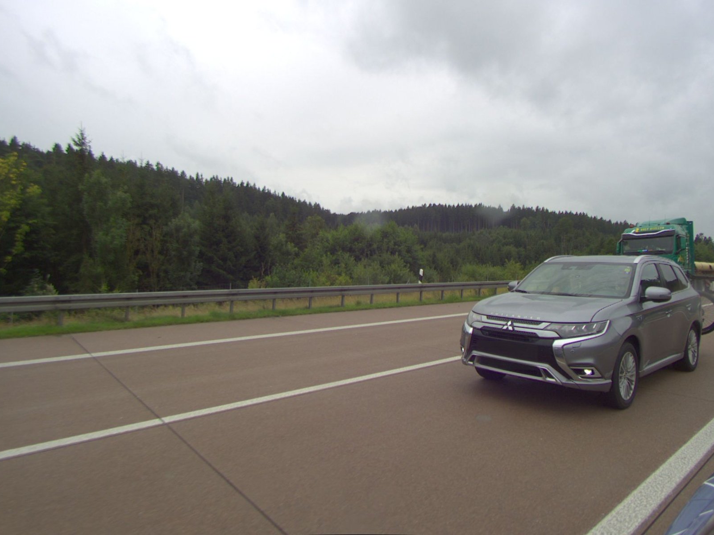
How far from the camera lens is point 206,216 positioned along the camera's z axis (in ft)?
167

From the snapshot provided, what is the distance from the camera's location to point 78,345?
7871 mm

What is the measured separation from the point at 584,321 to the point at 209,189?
53.2 metres

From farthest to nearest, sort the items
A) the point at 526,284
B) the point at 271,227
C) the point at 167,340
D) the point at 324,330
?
the point at 271,227 → the point at 324,330 → the point at 167,340 → the point at 526,284

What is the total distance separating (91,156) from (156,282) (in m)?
11.6

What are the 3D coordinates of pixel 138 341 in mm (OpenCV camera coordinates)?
(-4070, 1324, 8292)

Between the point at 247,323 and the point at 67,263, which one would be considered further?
the point at 67,263

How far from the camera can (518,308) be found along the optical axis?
5.15m

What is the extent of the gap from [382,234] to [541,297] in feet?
124

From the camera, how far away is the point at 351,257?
131 ft

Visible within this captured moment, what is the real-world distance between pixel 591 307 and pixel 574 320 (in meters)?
0.22

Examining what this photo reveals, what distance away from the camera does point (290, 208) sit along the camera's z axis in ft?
195

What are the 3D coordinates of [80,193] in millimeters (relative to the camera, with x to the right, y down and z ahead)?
(-23011, -5951, 37044)

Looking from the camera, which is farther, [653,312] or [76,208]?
[76,208]

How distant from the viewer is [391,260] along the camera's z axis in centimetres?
3780

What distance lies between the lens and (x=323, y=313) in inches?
514

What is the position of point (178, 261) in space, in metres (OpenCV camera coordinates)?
(-16.42, -0.56, 40.95)

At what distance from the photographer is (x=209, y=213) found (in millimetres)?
50849

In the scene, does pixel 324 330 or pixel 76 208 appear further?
pixel 76 208

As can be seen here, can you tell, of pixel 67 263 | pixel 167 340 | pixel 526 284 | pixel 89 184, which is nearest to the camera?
pixel 526 284

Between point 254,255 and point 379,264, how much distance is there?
85.9 feet

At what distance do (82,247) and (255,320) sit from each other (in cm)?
3425

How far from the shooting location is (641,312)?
4.89m
